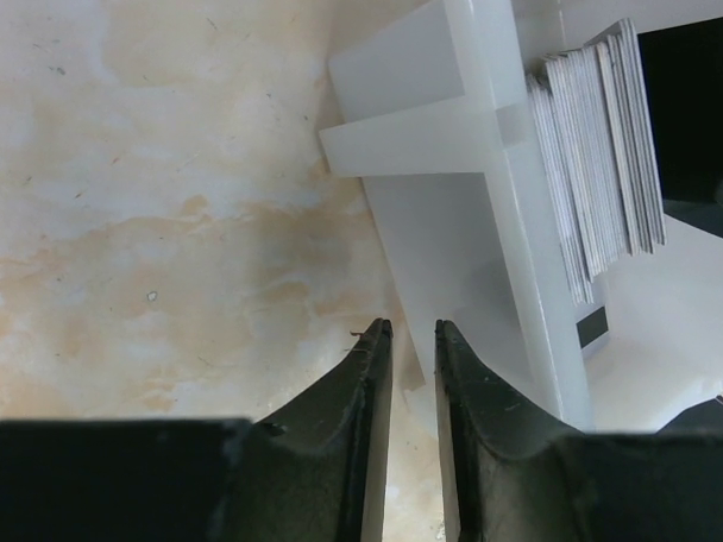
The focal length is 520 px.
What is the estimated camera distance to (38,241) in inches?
5.02

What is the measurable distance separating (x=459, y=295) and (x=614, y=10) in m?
0.121

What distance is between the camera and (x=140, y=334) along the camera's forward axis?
0.140m

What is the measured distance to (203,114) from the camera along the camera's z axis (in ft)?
0.456

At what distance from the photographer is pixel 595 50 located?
112 mm

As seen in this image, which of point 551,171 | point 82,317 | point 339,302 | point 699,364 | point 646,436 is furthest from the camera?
point 699,364

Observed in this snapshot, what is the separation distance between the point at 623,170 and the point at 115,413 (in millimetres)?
142

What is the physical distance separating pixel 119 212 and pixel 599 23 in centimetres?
17.2

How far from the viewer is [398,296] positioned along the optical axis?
0.568ft

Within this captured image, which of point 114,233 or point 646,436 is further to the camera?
point 114,233

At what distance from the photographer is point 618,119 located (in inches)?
4.49

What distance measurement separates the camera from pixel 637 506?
29 mm

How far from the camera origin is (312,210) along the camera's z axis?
6.14 inches

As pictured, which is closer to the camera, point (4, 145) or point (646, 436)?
point (646, 436)

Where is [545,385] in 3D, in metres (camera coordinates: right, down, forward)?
(0.040, 0.025, 0.109)

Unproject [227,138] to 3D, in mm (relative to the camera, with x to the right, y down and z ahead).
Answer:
(-36, -36, 143)

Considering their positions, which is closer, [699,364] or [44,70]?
[44,70]

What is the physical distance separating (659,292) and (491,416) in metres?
0.159

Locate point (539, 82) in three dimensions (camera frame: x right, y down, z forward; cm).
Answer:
(4.0, -4.3, 11.2)

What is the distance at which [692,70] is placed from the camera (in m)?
0.132

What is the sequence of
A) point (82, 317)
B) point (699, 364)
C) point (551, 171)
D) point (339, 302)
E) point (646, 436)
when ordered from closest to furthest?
point (646, 436) < point (551, 171) < point (82, 317) < point (339, 302) < point (699, 364)

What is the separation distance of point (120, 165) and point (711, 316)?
207mm

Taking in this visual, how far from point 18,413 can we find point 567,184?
0.463 ft
